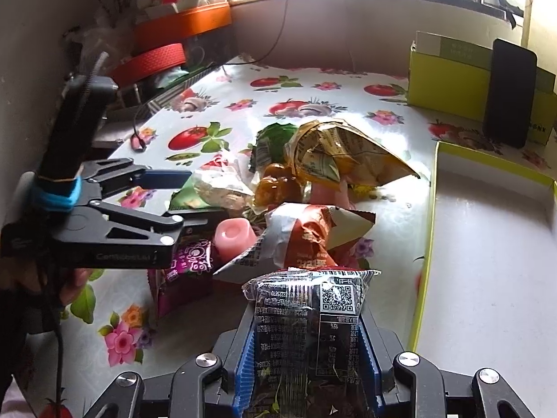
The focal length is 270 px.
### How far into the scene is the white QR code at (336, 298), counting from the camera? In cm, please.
10.3 centimetres

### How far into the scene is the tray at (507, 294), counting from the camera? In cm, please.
16.6 centimetres

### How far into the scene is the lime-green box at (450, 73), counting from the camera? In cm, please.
32.3 centimetres

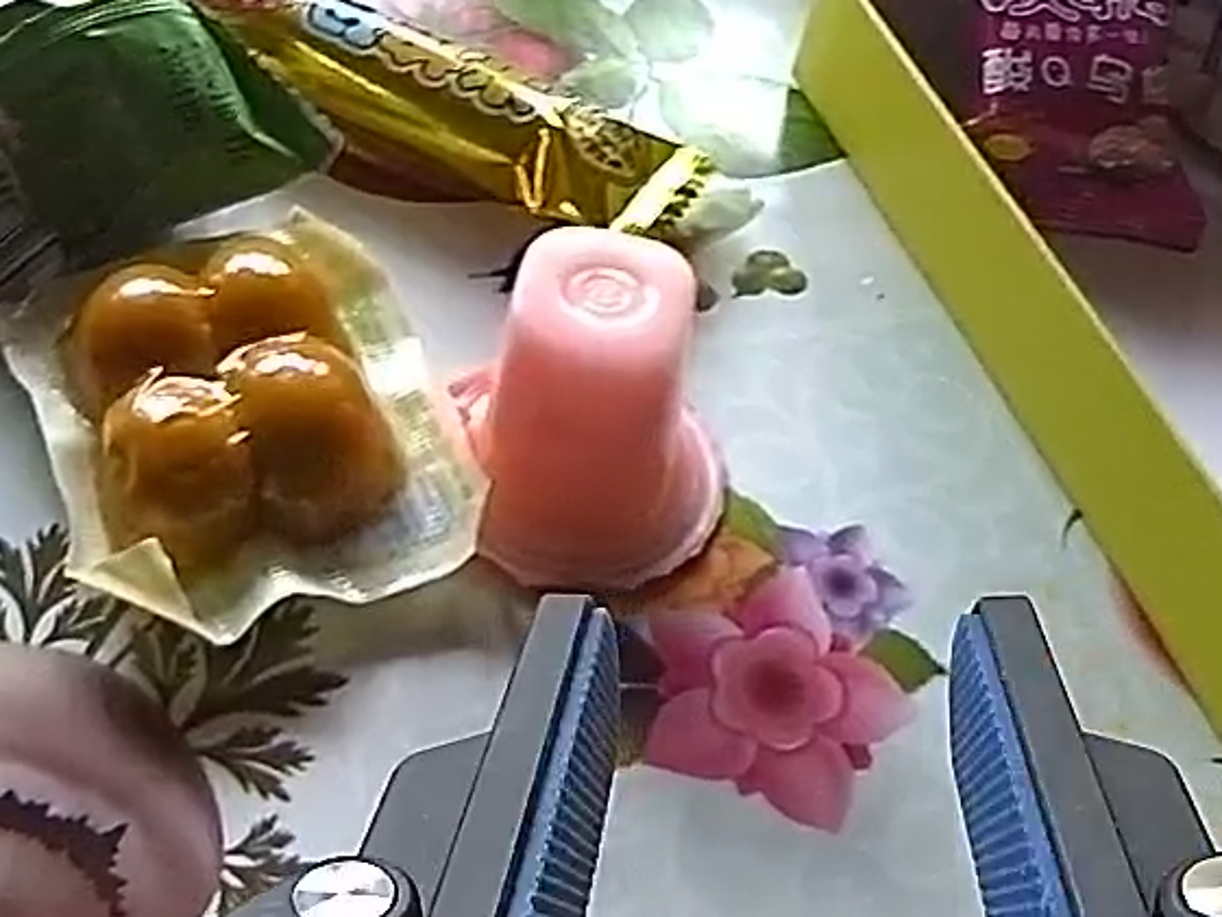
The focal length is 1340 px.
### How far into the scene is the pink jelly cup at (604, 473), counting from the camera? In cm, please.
18.6 centimetres

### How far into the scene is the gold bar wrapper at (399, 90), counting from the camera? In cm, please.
23.8 centimetres

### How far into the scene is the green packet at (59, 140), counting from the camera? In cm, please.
19.8 centimetres

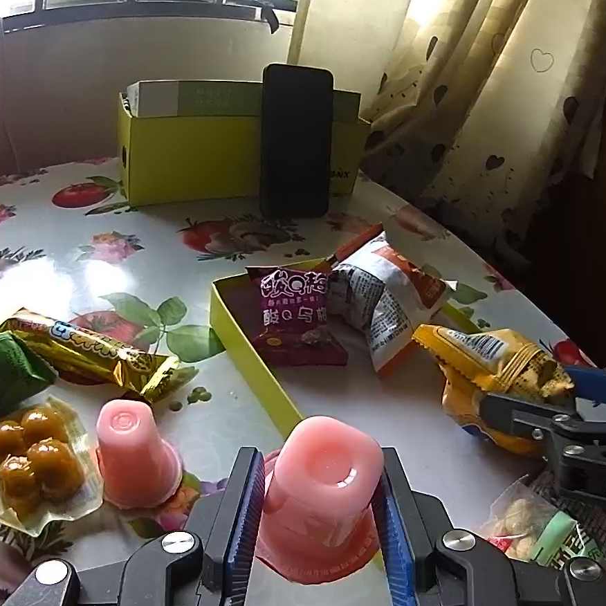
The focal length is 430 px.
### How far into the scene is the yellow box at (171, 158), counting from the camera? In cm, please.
37.2 centimetres

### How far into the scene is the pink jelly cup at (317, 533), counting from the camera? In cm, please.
9.9 centimetres

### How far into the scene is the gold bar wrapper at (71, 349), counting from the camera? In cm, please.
22.1 centimetres

